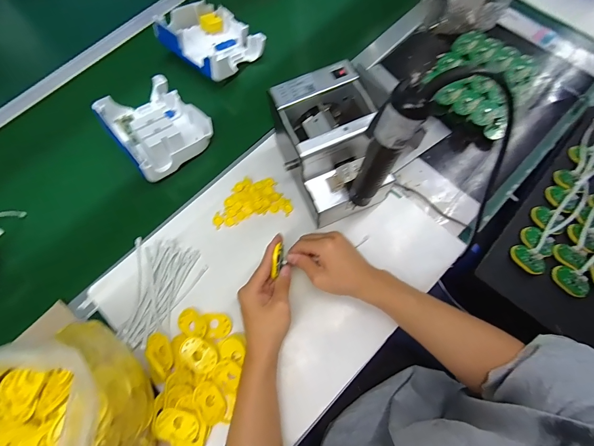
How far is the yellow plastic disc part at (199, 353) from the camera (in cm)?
45.3
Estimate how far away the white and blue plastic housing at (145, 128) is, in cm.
58.6
